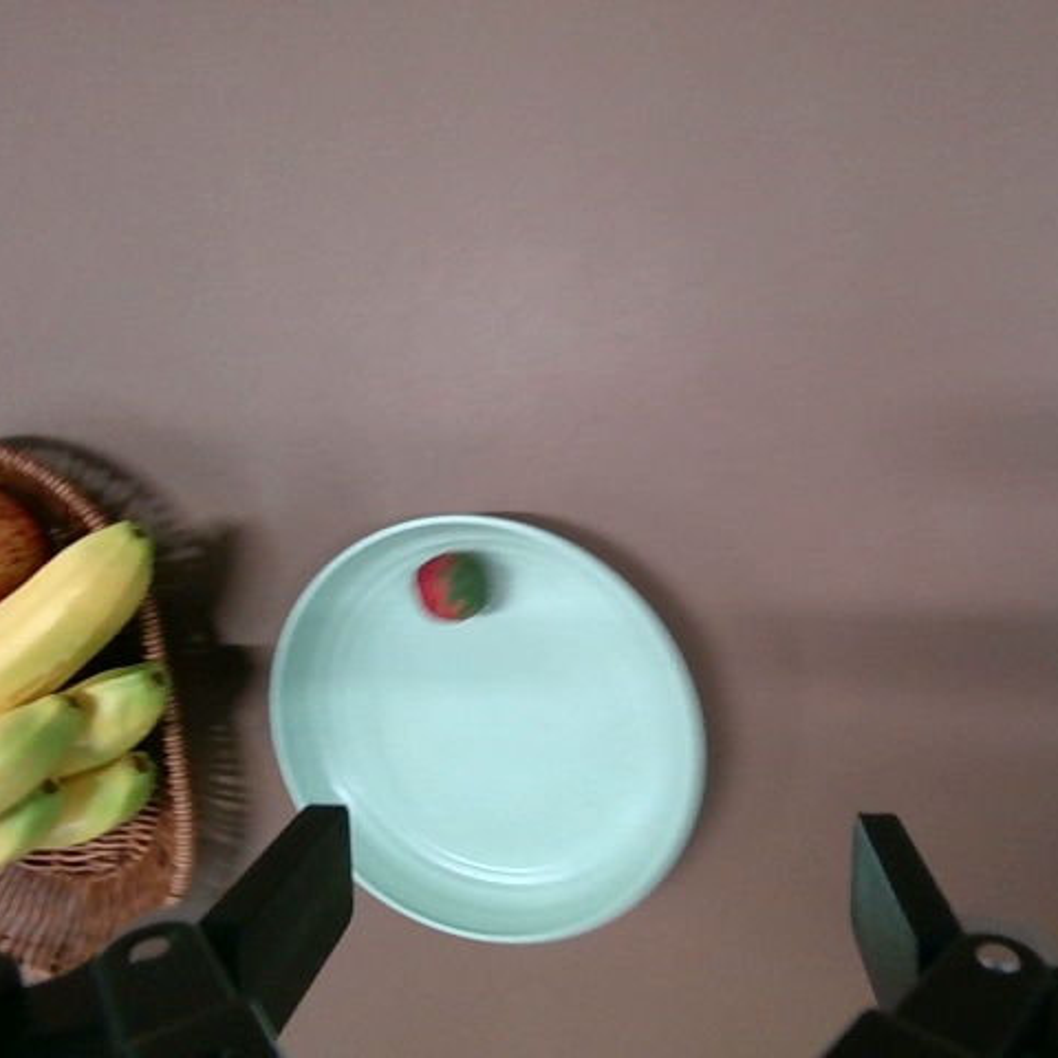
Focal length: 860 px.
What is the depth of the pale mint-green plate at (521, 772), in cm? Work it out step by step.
True span ≈ 19.9 cm
Opposite edges: (346, 549), (634, 906)
Apparent span = √((634 − 346)² + (906 − 549)²) = 459 px
Depth = focal length × true span / apparent span = 860 × 19.9 / 459 = 37.3 cm
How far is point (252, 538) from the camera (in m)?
0.41
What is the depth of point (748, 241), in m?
0.34
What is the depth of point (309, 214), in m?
0.37
